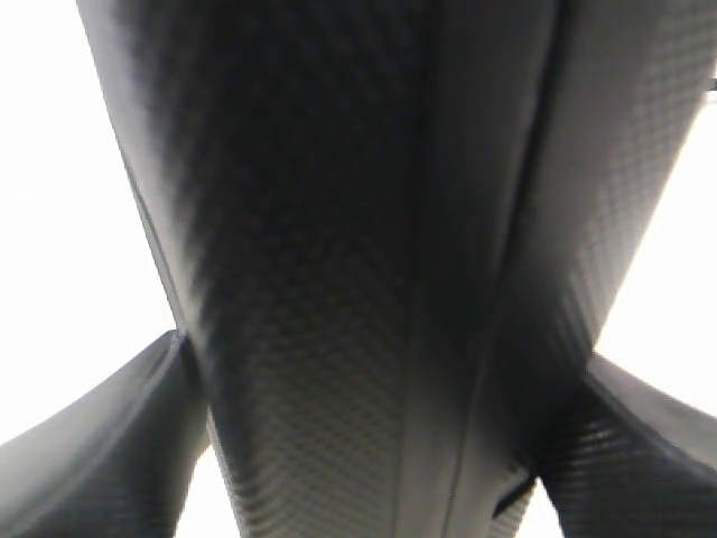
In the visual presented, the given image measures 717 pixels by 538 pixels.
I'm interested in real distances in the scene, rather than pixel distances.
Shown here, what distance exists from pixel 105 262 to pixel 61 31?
0.22 metres

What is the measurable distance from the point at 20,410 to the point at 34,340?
1.90 inches

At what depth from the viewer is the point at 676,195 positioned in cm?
26.7

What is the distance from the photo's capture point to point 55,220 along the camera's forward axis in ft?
1.34

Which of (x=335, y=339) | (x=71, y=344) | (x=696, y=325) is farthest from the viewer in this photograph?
(x=71, y=344)

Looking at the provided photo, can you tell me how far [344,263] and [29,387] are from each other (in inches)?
11.79

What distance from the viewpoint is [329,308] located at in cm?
6.9

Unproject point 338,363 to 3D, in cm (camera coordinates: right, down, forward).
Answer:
(-0.2, 1.6, 7.4)

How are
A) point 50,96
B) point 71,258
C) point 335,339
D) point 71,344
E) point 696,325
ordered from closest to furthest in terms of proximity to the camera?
point 335,339 < point 696,325 < point 71,344 < point 71,258 < point 50,96

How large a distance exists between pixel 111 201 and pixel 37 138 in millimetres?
123

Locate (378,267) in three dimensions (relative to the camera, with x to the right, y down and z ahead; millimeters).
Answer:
(3, 3, 66)

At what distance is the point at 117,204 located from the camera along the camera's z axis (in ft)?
1.31

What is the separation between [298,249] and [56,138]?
492 millimetres

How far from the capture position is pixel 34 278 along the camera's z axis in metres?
0.37

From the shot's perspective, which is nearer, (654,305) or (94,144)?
(654,305)

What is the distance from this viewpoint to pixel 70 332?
0.32 metres

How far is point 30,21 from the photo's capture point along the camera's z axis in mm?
432

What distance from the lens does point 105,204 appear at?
0.40 m

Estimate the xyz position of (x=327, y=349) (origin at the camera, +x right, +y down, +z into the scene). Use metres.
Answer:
(-0.004, 0.014, 0.072)

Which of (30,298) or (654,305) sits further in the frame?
(30,298)

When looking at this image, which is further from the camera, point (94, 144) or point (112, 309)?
point (94, 144)

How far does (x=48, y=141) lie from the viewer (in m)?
0.47
